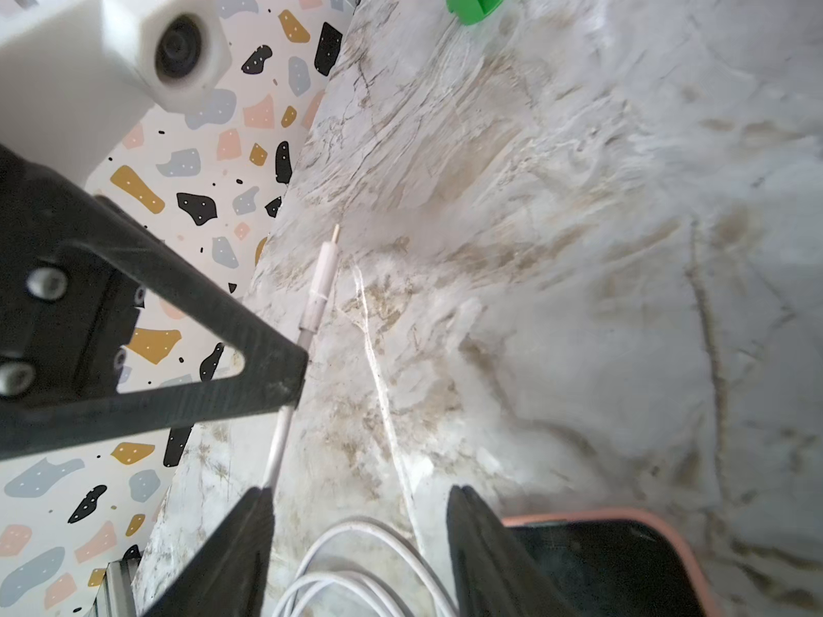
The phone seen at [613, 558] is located 83 millimetres from the end effector's fingertips.
